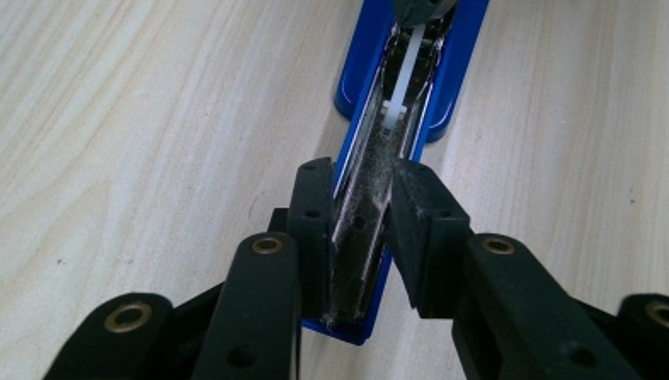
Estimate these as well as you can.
distance from the bright metal staple channel at x=370, y=198 to pixel x=46, y=201 is roughly 0.127 m
How much farther the bright metal staple channel at x=370, y=198 is than pixel x=300, y=280 from the camera: 0.021 m.
Straight-line distance, pixel x=300, y=280 to pixel x=656, y=227: 0.160 m.
